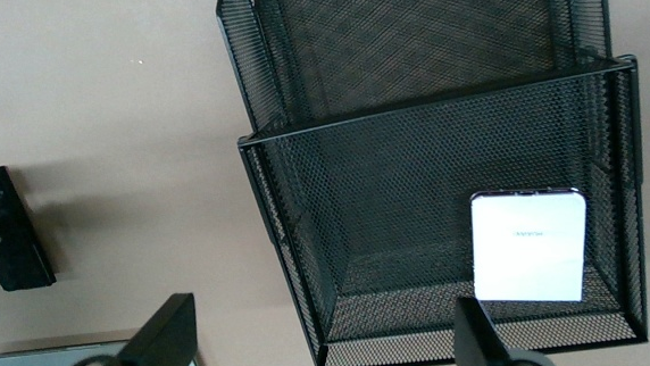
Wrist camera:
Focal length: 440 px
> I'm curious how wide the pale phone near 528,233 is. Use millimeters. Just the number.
74
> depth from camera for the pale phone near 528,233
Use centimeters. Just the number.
29.9
